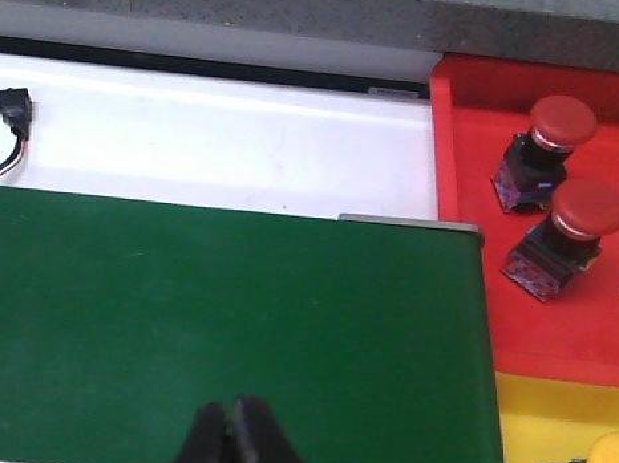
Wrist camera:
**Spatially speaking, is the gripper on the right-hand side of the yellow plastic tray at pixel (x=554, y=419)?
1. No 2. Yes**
1. No

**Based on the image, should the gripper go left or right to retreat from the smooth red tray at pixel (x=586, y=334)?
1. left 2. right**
1. left

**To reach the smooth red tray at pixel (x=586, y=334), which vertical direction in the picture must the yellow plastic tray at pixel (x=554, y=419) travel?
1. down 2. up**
2. up

